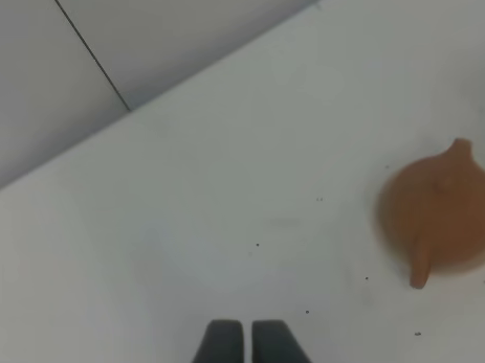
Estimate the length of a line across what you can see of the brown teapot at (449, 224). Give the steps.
Actual size ≈ 9.8 cm
Edges: (413, 162), (474, 267)
Apparent size = √((474 − 413)² + (267 − 162)²) = 121 px
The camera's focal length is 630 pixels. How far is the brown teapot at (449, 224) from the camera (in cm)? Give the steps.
Distance = focal length × actual size ÷ apparent size = 630 × 9.8 ÷ 121 = 51.0 cm
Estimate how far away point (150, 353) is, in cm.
55.4
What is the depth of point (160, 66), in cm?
66.4
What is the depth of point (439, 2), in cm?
63.3
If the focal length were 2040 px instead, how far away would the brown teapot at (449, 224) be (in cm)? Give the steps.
Distance = focal length × actual size ÷ apparent size = 2040 × 9.8 ÷ 121 = 165.2 cm
